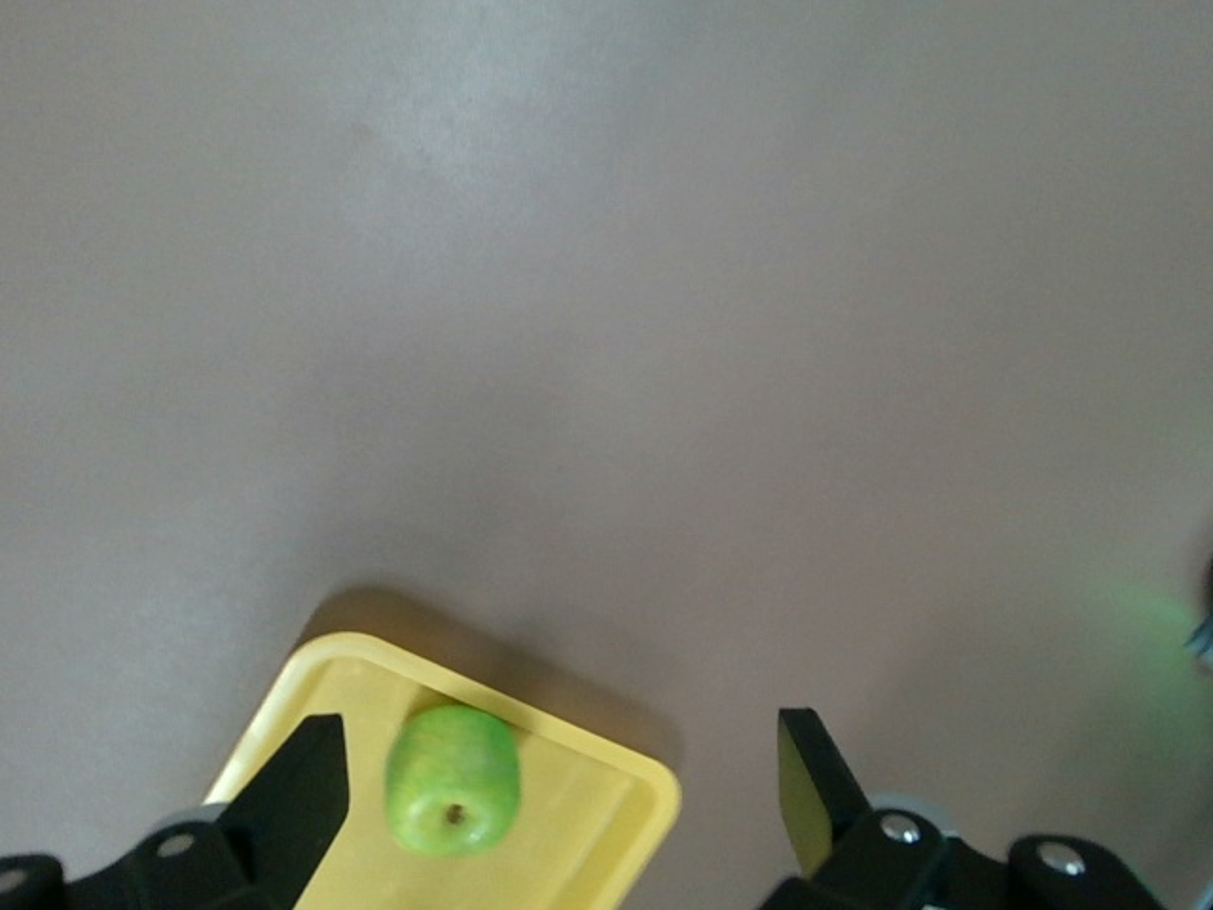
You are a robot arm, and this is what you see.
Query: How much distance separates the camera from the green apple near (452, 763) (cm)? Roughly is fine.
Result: Around 40cm.
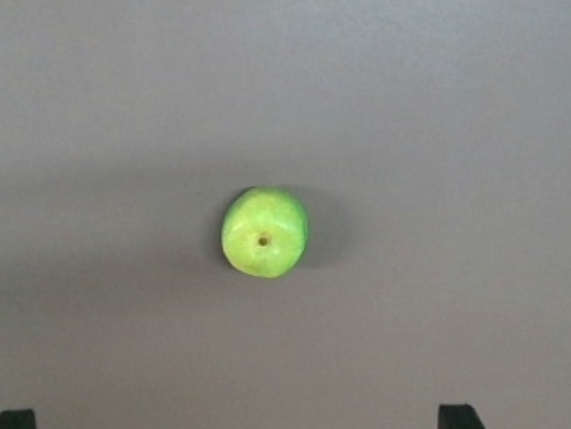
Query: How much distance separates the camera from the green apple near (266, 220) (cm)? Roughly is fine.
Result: Around 59cm.
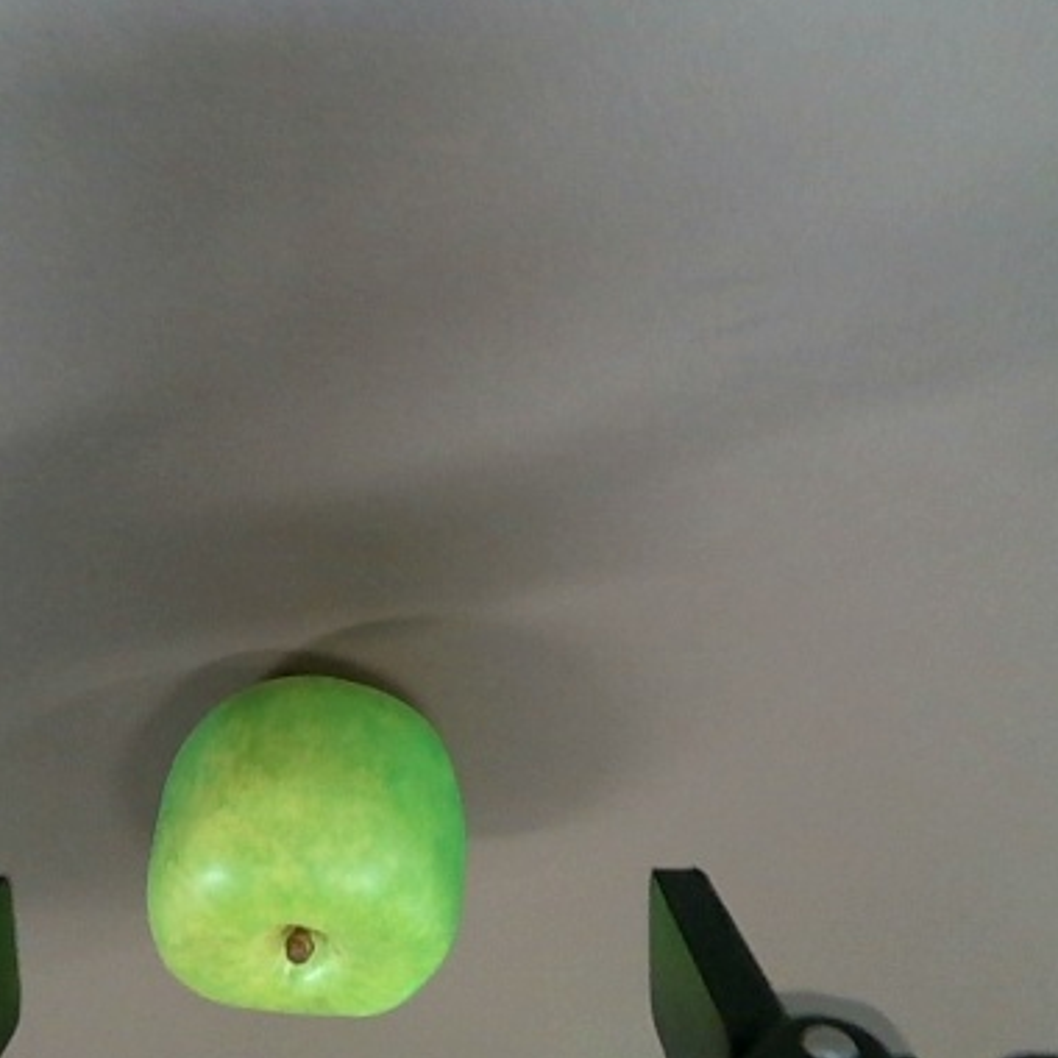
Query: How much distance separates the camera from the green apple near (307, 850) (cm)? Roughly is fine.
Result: Around 24cm.
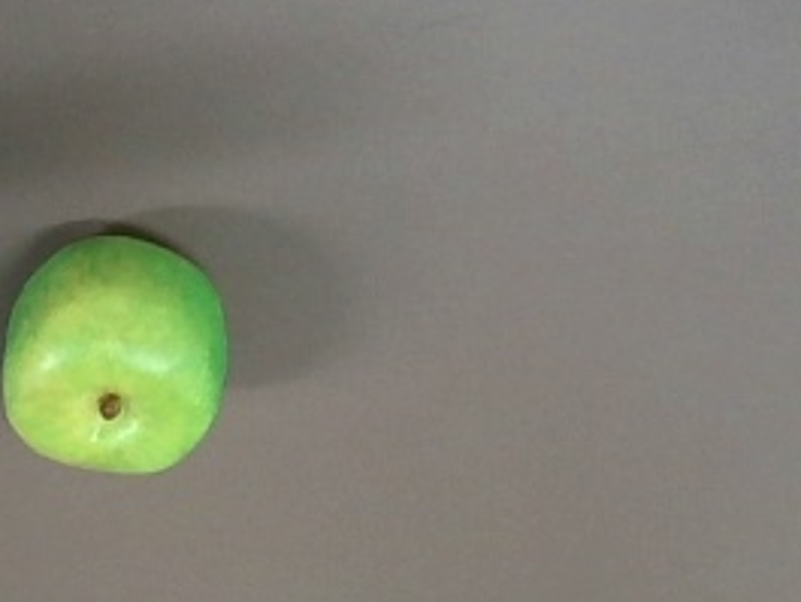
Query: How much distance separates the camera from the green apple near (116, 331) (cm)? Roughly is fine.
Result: Around 38cm.
